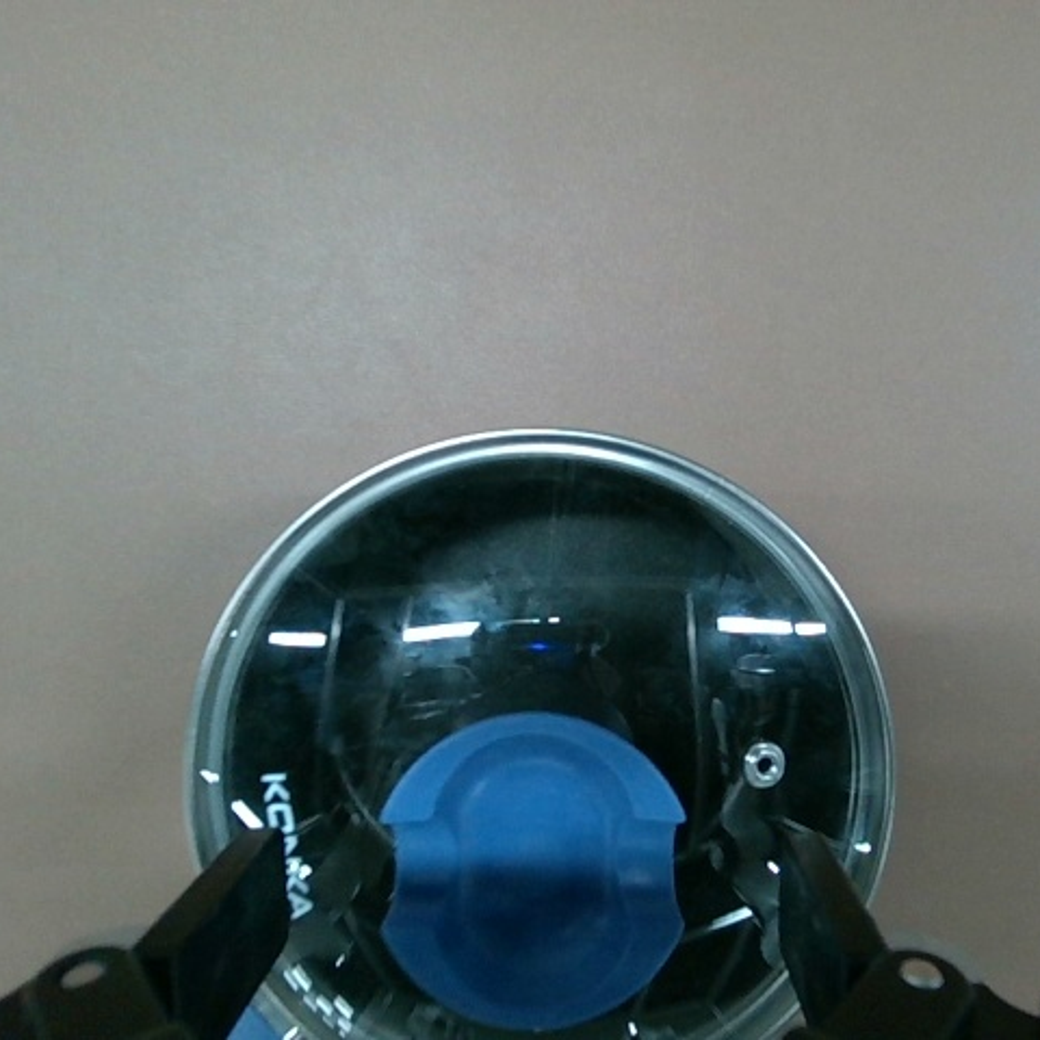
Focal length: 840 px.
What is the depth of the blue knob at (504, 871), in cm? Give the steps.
Actual size: about 5.2 cm
Edge pixels: (395, 871), (672, 871)
Apparent size = 672 - 395 = 277 px
Distance from the camera = focal length * actual size / apparent size = 840 * 5.2 / 277 = 15.8 cm
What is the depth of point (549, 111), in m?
0.27
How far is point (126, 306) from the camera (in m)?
0.28
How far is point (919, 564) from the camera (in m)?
0.29
